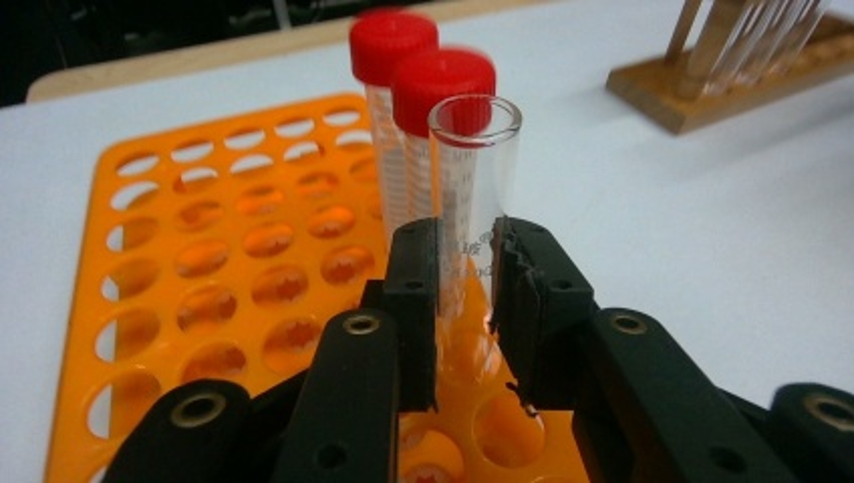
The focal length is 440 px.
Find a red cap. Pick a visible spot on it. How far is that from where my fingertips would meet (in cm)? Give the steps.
Where the fingertips would meet: at (464, 271), depth: about 11.4 cm
Red cap: at (438, 75), depth: about 7.6 cm
Ahead = object depth - fingertip depth = 7.6 - 11.4 = -3.8 cm
Right of the fingertips: about -0.8 cm
Down from the fingertips: about -3.7 cm
Total distance = sqrt(ahead^2 + right^2 + down^2) = sqrt((-3.8)^2 + (-0.8)^2 + (-3.7)^2) = 5.4 cm
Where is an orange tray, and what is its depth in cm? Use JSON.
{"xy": [232, 252], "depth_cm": 15.1}
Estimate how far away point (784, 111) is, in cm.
29.6
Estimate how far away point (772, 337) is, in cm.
18.1
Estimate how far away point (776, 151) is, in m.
0.266
